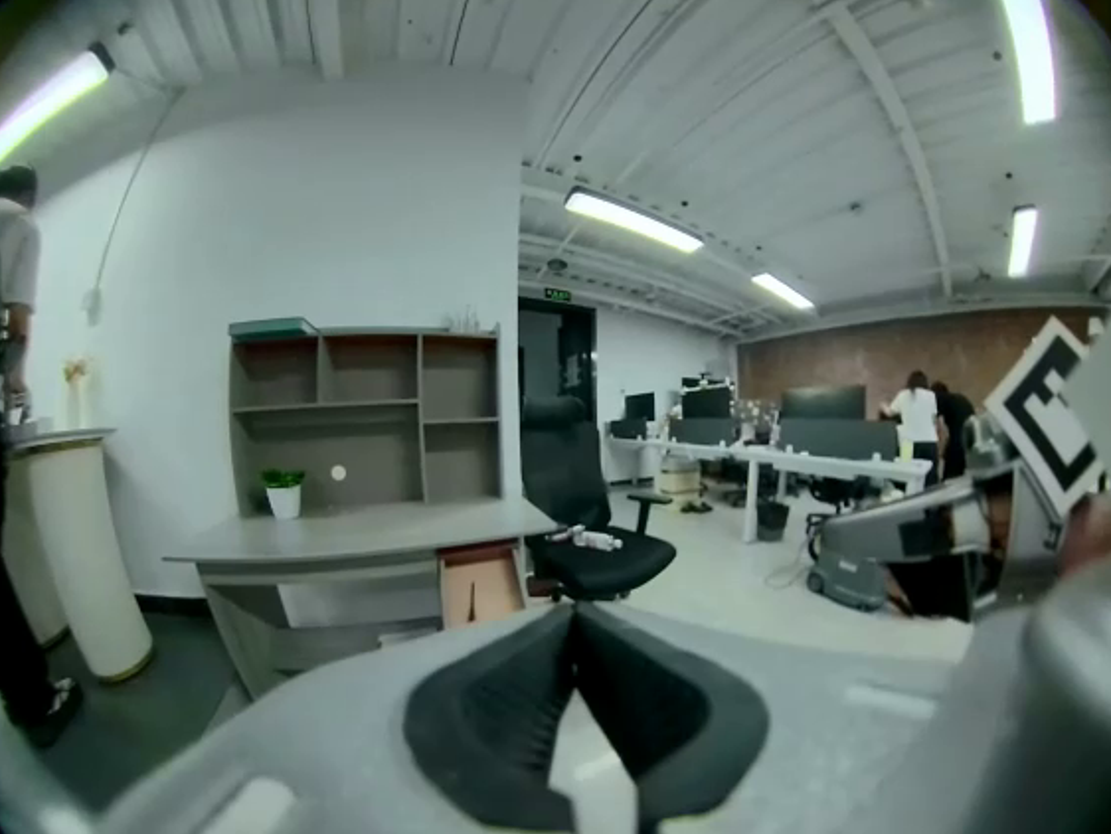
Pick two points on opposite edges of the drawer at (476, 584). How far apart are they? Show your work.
Real span ≈ 19.6 cm
Edge pixels: (441, 590), (520, 578)
Apparent span = √((520 − 441)² + (590 − 578)²) = 80 px
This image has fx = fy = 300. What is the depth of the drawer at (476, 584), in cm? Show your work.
Distance from the camera = focal length × real span / apparent span = 300 × 19.6 / 80 = 73.5 cm
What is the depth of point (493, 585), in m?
0.699
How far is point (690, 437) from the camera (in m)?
2.602
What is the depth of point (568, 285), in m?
3.296
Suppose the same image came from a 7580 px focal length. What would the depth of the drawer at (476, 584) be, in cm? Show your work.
Distance from the camera = focal length × real span / apparent span = 7580 × 19.6 / 80 = 1857.1 cm
